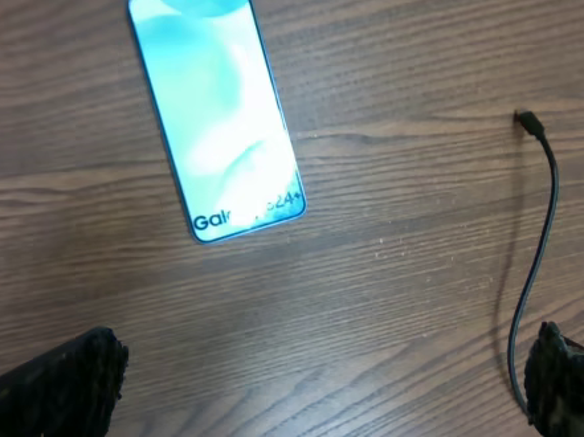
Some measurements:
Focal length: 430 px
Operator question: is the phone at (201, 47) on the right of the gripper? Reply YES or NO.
NO
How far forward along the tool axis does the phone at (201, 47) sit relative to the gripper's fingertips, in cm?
21.3 cm or so.
